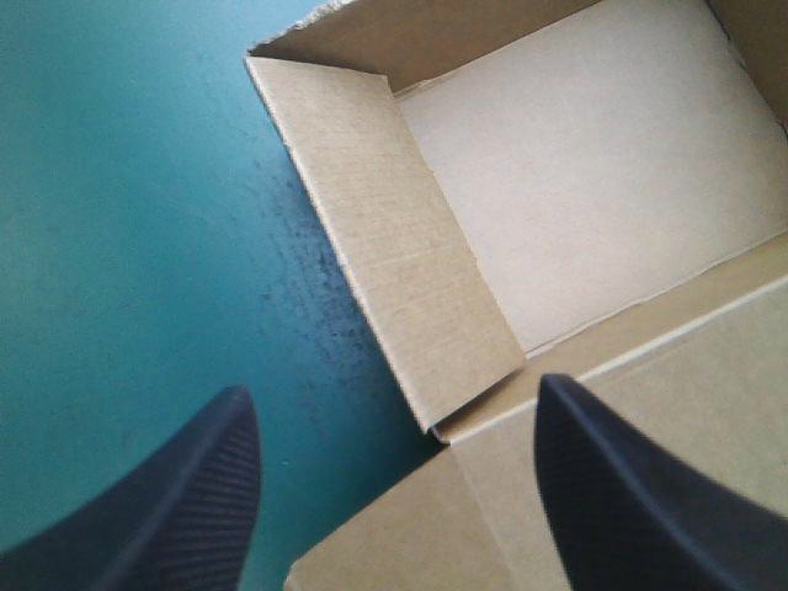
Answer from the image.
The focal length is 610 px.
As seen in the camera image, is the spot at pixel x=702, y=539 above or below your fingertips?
below
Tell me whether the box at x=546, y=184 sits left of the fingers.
no
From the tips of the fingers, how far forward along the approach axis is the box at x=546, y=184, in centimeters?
26.2
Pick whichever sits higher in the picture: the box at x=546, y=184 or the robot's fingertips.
the box at x=546, y=184
